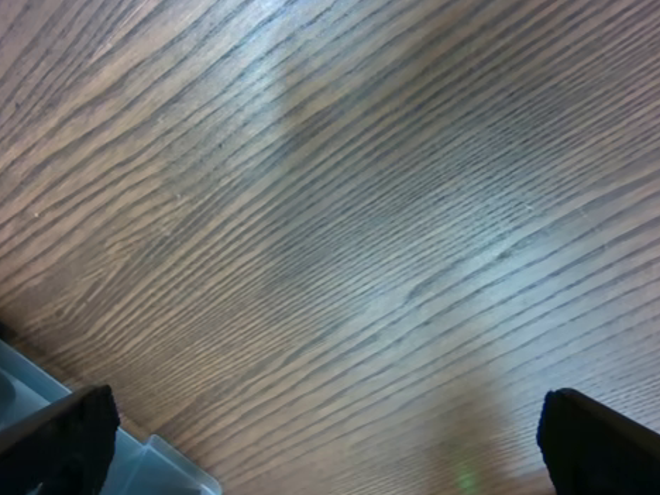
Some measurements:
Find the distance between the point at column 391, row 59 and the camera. 6.9 in
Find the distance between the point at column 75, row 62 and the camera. 7.2 in
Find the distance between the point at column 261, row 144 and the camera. 7.7 in
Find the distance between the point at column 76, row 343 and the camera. 10.4 in
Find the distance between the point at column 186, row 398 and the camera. 11.0 in
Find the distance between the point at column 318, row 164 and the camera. 7.8 in
